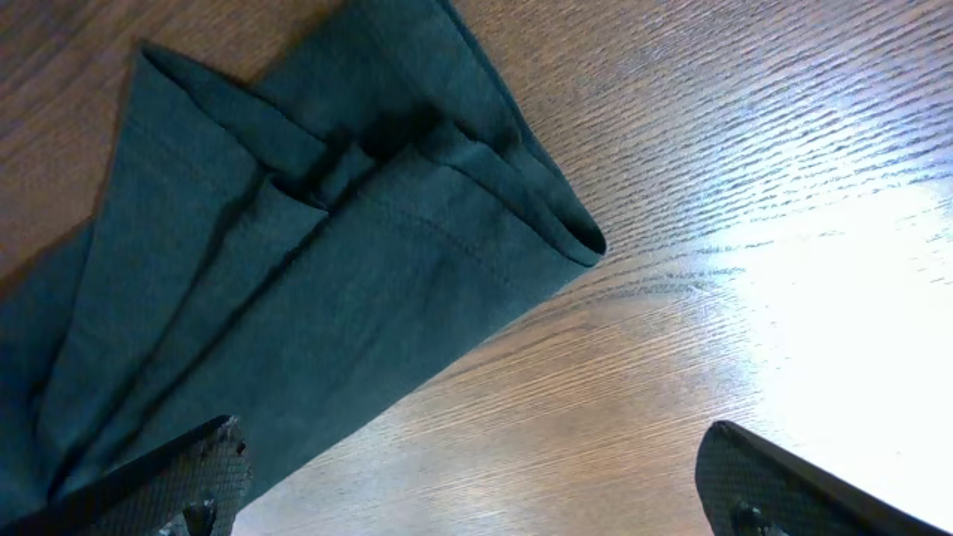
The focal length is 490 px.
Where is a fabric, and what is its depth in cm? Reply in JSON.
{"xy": [343, 221], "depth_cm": 17.9}
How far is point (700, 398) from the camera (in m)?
0.220
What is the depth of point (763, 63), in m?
0.146
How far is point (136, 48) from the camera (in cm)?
15.6
